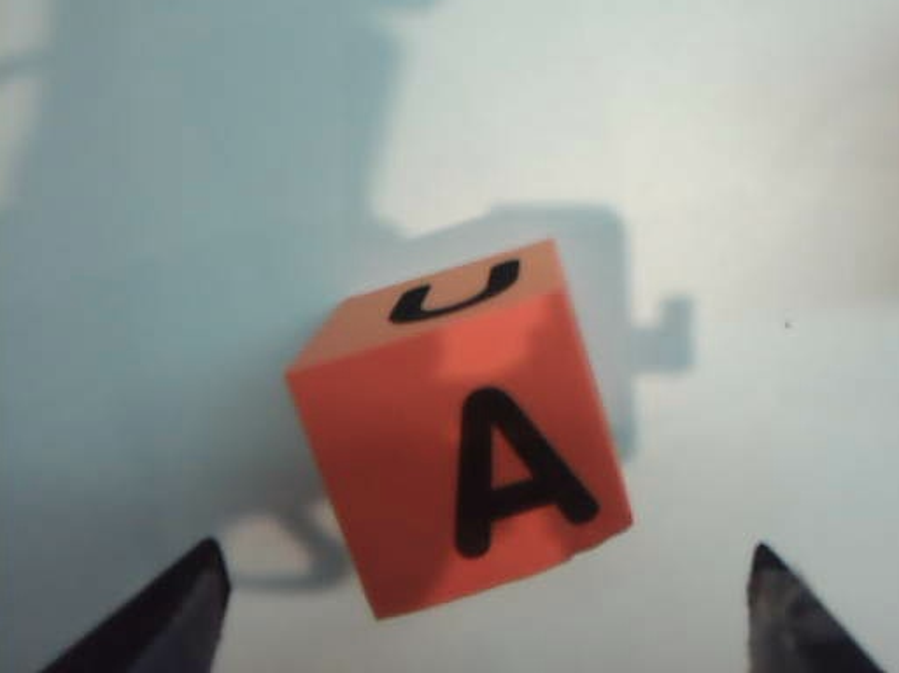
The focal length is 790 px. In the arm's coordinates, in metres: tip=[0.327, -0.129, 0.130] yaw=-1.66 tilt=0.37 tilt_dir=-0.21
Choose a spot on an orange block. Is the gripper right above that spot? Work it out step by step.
Orange block: at (456, 426)
Spot straight below the gripper: (498, 424)
Error right in the picture ≈ -0.008 m
Error up in the picture ≈ -0.001 m
Picture right, in the arm's axes = (cos(yaw), sin(yaw)) = (cos(-1.66), sin(-1.66)) = (-0.089, -0.996)
Picture up, in the arm's axes = (-sin(yaw), cos(yaw)) = (0.996, -0.089)
Move = error right × picture right + error up × picture up = -0.008 × (-0.089, -0.996) + (-0.001) × (0.996, -0.089) = (0.000, 0.008) m
Target = tip + move = (0.327, -0.129) + (0.000, 0.008) = (0.327, -0.121) m
Length of the move = √(0.000² + 0.008²) = 0.008 m
Lined up (within 0.02 m)? 0.008 < 0.02, so yes
